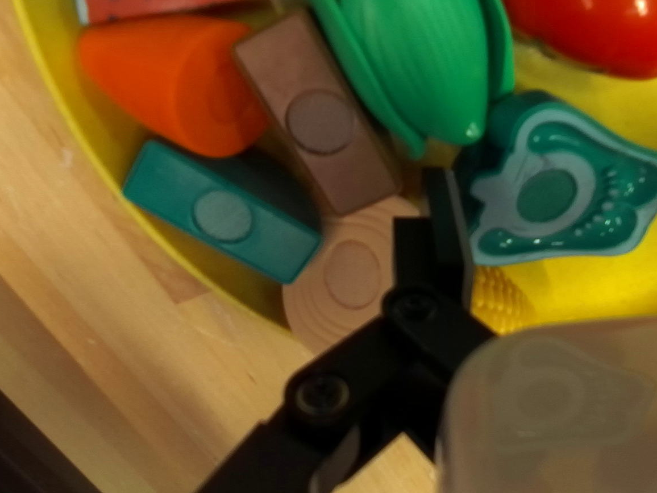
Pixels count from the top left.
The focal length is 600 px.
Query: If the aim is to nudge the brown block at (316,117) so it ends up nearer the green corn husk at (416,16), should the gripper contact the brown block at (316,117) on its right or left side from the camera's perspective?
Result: left
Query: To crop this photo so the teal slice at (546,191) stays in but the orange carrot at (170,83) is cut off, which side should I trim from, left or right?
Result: left
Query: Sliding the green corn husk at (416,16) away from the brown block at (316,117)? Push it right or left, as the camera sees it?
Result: right
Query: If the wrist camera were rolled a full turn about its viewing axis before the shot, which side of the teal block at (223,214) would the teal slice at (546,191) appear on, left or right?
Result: right
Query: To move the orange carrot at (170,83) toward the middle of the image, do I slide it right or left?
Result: right
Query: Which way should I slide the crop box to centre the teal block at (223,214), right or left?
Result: left
